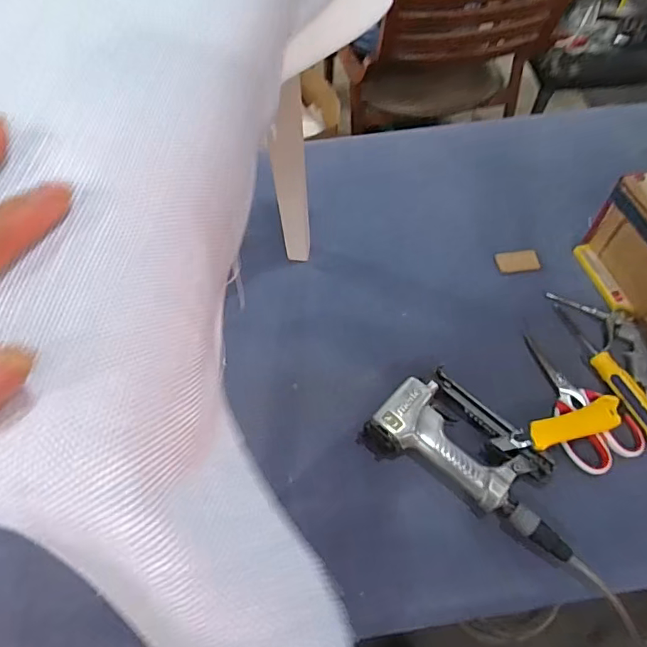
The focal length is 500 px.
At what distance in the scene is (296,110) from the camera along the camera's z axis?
0.593m

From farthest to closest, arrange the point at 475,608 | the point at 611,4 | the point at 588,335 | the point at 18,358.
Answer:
the point at 611,4
the point at 588,335
the point at 475,608
the point at 18,358

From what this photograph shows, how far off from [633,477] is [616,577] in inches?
4.57

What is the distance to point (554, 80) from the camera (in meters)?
1.600

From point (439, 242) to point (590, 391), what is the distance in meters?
0.296

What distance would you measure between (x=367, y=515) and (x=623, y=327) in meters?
0.432

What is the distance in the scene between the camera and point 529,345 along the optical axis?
2.269 ft

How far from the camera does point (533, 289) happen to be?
746mm

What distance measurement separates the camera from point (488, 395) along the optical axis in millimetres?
653

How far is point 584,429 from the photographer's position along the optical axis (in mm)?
619

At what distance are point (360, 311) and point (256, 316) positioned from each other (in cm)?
15.4

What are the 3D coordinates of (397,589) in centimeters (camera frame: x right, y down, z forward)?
(8.2, 29.8, 57.0)

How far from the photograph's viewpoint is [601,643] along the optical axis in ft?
3.734

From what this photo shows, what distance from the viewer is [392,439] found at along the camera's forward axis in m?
0.595

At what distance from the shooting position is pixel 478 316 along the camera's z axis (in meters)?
0.711

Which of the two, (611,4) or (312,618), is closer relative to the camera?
(312,618)

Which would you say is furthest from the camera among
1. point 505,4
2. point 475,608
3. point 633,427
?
point 505,4

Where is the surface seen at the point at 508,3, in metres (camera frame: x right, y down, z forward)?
(0.508, -0.883, 1.360)

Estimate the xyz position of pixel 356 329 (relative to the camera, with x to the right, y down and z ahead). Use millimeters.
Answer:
(48, 8, 732)

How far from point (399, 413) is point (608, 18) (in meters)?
1.802

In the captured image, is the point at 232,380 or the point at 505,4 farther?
the point at 505,4

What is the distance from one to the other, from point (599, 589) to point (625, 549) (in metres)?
0.070
